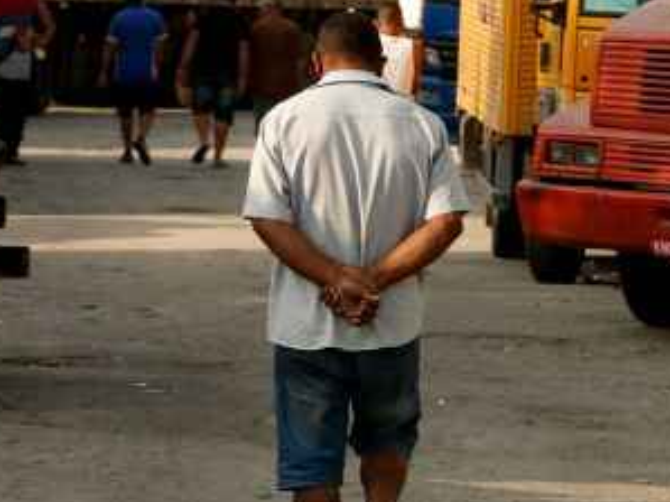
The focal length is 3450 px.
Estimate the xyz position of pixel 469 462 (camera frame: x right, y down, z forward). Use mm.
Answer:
(549, 866, 14107)

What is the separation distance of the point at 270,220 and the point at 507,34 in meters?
14.2

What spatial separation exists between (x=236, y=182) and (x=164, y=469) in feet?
64.4

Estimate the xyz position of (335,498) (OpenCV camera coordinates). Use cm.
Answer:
(0, 71, 990)

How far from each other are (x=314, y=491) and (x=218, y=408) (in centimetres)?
608

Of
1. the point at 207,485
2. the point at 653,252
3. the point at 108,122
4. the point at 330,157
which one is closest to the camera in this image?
the point at 330,157

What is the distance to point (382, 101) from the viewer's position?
32.5 feet

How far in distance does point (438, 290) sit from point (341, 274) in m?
12.7

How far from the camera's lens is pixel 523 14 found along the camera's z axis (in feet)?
78.5

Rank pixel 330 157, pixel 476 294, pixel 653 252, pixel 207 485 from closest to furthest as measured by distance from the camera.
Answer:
pixel 330 157, pixel 207 485, pixel 653 252, pixel 476 294

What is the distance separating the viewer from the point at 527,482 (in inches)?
532

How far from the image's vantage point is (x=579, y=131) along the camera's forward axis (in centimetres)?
1913

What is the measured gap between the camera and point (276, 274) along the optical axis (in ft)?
32.6

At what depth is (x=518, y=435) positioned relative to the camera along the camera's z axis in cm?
1504

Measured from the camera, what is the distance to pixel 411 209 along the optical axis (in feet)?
32.7

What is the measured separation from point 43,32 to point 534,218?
15.8 meters

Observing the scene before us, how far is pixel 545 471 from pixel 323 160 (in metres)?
4.23

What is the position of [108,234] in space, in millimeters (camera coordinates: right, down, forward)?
(-1741, -131, 26732)

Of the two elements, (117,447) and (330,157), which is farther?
(117,447)

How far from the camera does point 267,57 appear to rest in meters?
33.1

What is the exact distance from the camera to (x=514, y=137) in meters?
23.8

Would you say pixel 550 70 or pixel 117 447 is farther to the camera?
pixel 550 70
